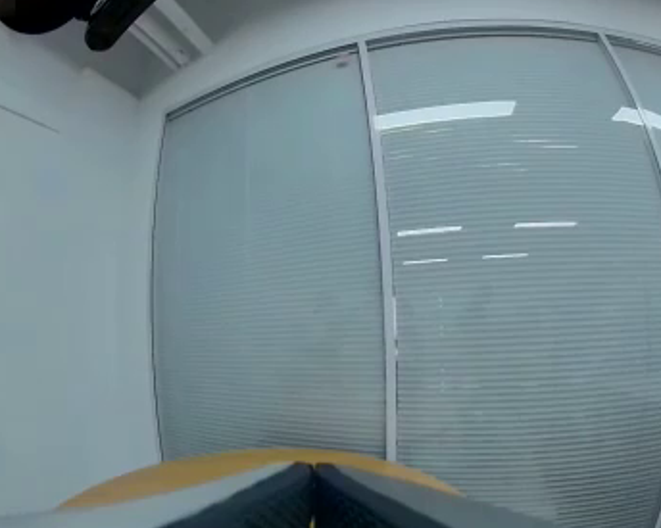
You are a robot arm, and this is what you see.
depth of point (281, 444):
932 millimeters
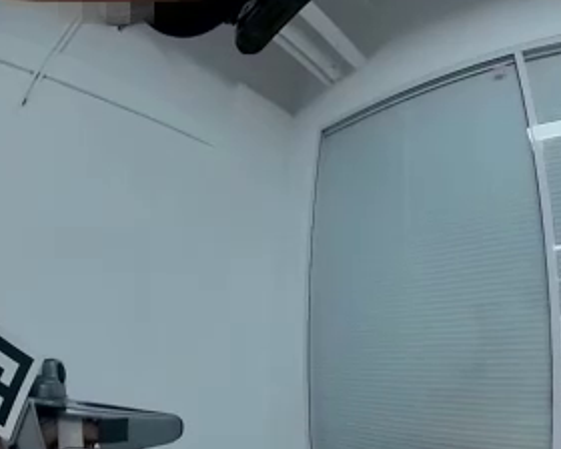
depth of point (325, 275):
1440 millimeters
